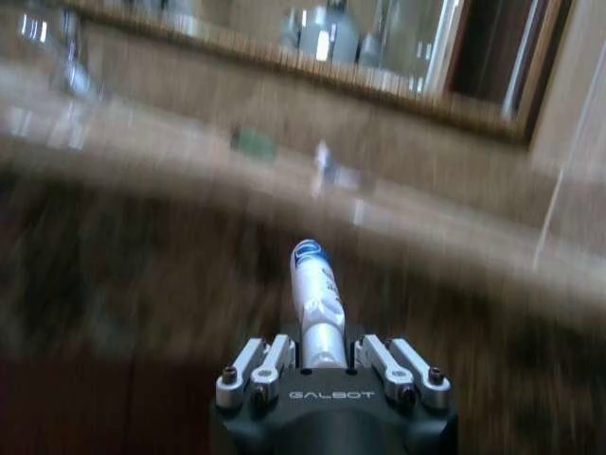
Range to the surface at column 413, row 182?
A. 705 mm
B. 265 mm
C. 432 mm
Answer: A. 705 mm
